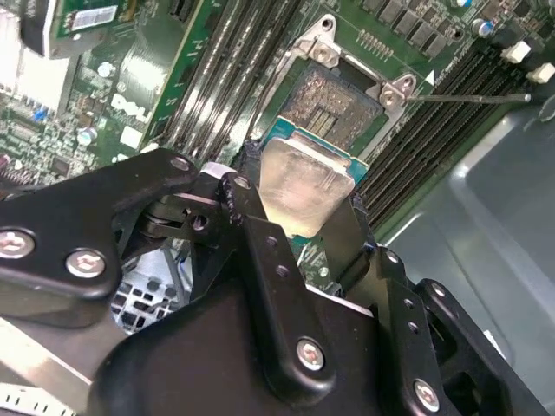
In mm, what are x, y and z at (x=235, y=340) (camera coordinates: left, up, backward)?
(8, -25, -65)

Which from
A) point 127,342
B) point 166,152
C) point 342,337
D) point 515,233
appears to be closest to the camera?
point 127,342

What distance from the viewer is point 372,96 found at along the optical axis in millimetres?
194

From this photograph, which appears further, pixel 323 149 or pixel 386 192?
pixel 386 192

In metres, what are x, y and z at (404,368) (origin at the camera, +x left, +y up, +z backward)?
(-0.026, -0.033, -0.070)

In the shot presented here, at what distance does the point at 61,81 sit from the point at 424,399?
0.22 meters

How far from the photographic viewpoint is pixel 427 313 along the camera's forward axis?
106mm

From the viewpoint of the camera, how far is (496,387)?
0.276 ft

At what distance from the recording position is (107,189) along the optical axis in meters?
0.08

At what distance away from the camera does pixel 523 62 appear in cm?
17.1

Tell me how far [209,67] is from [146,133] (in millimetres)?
50

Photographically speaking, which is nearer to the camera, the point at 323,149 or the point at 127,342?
the point at 127,342

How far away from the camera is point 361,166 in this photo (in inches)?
5.68

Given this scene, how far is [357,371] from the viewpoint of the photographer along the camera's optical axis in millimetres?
72

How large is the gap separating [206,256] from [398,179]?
0.16 meters

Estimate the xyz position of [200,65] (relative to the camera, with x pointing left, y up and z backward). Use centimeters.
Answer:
(4.1, 7.7, -18.6)

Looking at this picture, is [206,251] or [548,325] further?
[548,325]

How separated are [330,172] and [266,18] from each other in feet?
0.30

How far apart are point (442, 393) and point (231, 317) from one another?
0.151 feet

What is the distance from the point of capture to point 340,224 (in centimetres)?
14.5

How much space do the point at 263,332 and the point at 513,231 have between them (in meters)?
0.16

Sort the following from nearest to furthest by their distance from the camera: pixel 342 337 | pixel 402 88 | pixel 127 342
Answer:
pixel 127 342 → pixel 342 337 → pixel 402 88

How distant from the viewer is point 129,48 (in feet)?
0.61
